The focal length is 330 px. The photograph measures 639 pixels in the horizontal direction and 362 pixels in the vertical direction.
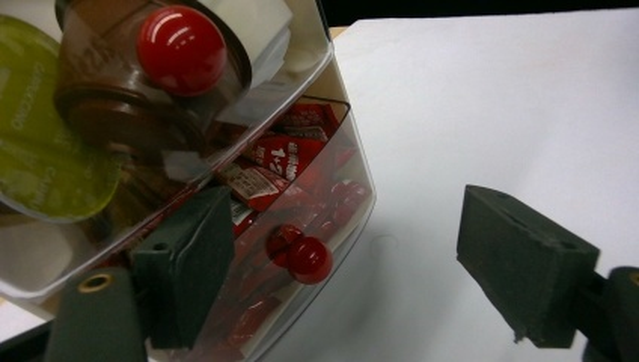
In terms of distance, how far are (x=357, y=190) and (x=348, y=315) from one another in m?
0.06

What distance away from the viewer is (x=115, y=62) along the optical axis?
76 millimetres

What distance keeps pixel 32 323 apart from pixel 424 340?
0.868 feet

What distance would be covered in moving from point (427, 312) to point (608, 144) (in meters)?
0.14

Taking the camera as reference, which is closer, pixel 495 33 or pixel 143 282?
pixel 143 282

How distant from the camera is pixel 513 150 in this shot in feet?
0.66

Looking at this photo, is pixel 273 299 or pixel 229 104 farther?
pixel 273 299

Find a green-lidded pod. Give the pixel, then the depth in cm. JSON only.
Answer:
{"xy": [38, 151], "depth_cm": 7.8}

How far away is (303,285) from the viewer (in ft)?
0.50

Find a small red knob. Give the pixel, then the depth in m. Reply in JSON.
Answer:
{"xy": [309, 261], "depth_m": 0.118}

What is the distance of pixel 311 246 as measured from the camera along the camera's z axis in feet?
0.39

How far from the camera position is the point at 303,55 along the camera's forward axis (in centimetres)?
12.3

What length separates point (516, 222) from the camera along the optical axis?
0.07 m

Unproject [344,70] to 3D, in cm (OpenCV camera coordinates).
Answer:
(2.6, -11.8, 34.8)

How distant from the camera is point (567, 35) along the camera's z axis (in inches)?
10.45

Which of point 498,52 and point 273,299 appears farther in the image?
point 498,52

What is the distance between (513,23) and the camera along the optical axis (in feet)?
0.99

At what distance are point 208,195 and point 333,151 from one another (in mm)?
67

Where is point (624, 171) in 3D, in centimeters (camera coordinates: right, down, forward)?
(15.7, -0.5, 16.7)
